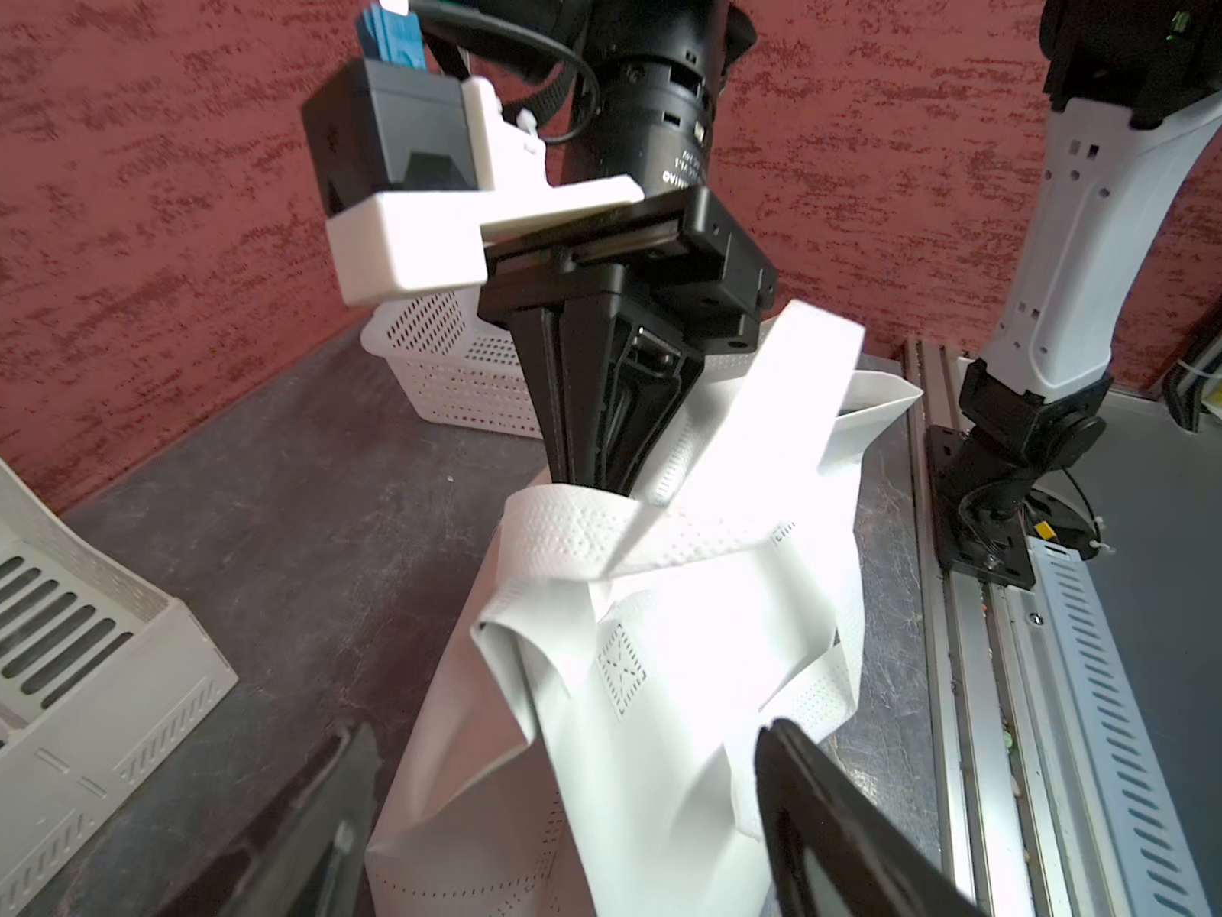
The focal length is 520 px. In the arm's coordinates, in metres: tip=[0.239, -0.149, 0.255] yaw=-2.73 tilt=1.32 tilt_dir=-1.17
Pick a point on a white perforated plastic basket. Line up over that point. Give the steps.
White perforated plastic basket: pixel (476, 371)
Spot straight below the gripper: below the picture
Error right in the picture ≈ -0.074 m
Error up in the picture ≈ 0.358 m
Picture right, in the arm's axes = (cos(yaw), sin(yaw)) = (cos(-2.73), sin(-2.73)) = (-0.916, -0.400)
Picture up, in the arm's axes = (-sin(yaw), cos(yaw)) = (0.400, -0.916)
Move = error right × picture right + error up × picture up = -0.074 × (-0.916, -0.400) + 0.358 × (0.400, -0.916) = (0.211, -0.298) m
Goal = tip + move = (0.239, -0.149) + (0.211, -0.298) = (0.450, -0.447) m
Distance to move = √(0.211² + (-0.298)²) = 0.365 m
Lined up to begin with (within 0.02 m)? 0.365 ≥ 0.02, so no
